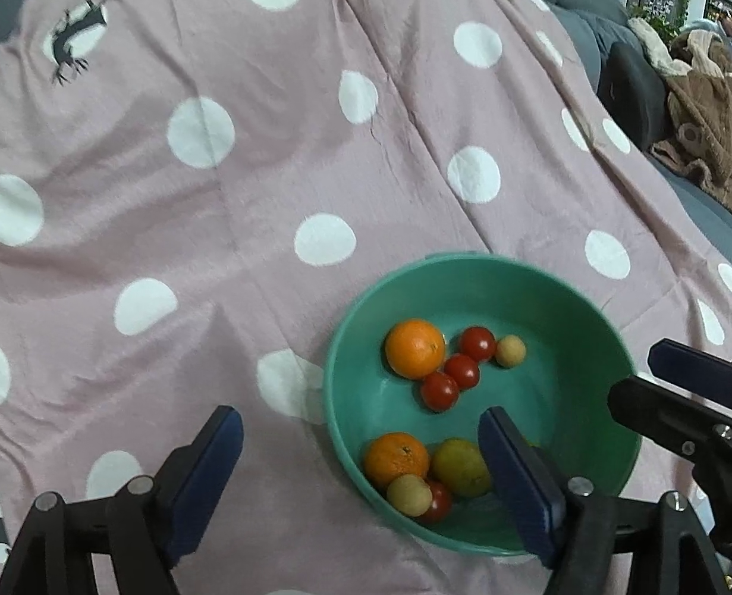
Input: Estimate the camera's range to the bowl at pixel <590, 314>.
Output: 23.1 cm
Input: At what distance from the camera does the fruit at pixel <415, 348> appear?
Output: 26.0 cm
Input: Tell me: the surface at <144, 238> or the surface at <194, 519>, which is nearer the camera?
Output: the surface at <194, 519>
